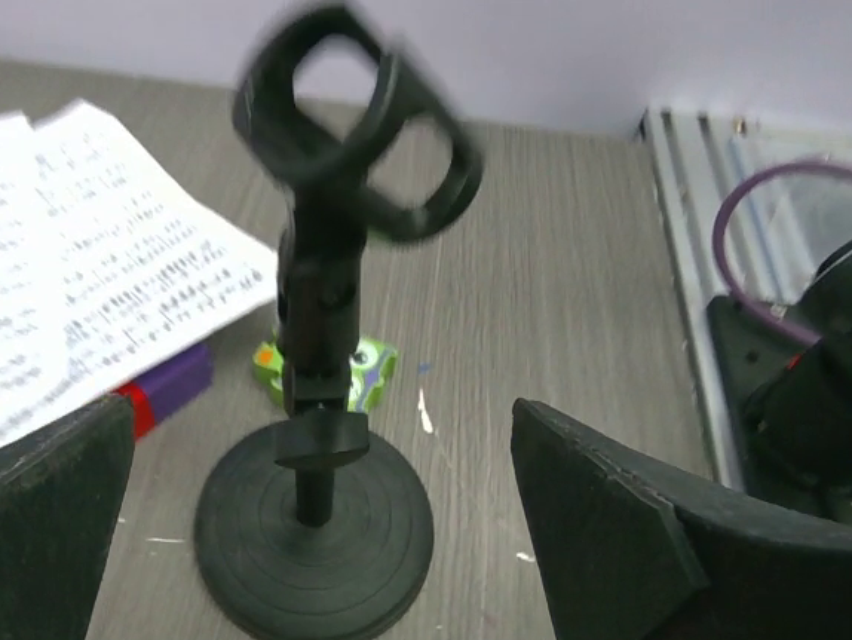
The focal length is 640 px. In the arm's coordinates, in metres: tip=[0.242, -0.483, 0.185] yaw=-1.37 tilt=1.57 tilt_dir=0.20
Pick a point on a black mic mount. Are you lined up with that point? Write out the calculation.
Black mic mount: at (312, 530)
Where the gripper would land if lowered vertically: (324, 614)
Offset right in the picture: about -0.005 m
Offset up in the picture: about 0.034 m
Picture right, in the arm's axes = (cos(yaw), sin(yaw)) = (cos(-1.37), sin(-1.37)) = (0.199, -0.980)
Picture up, in the arm's axes = (-sin(yaw), cos(yaw)) = (0.980, 0.199)
Move = offset right * picture right + offset up * picture up = -0.005 * (0.199, -0.980) + 0.034 * (0.980, 0.199) = (0.032, 0.012) m
Target = tip + move = (0.242, -0.483) + (0.032, 0.012) = (0.274, -0.471) m
Distance to move = sqrt(0.032^2 + 0.012^2) = 0.034 m
Lined up (within 0.02 m)? 0.034 >= 0.02, so no
